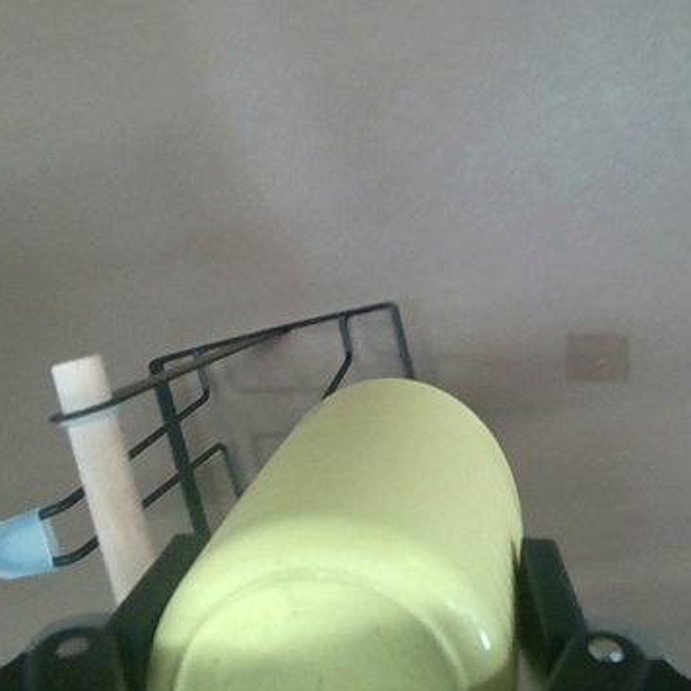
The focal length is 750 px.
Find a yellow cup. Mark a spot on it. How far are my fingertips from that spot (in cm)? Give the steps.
Where the fingertips would meet: pixel (368, 571), depth: about 16.4 cm
Yellow cup: pixel (338, 625), depth: about 11.8 cm
Ahead = object depth - fingertip depth = 11.8 - 16.4 = -4.6 cm
Right of the fingertips: about -0.2 cm
Down from the fingertips: about -0.8 cm
Straight-line distance = sqrt(ahead^2 + right^2 + down^2) = sqrt((-4.6)^2 + (-0.2)^2 + (-0.8)^2) = 4.7 cm
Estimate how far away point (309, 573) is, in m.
0.119
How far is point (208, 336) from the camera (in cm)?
38.9
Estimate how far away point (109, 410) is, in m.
0.210
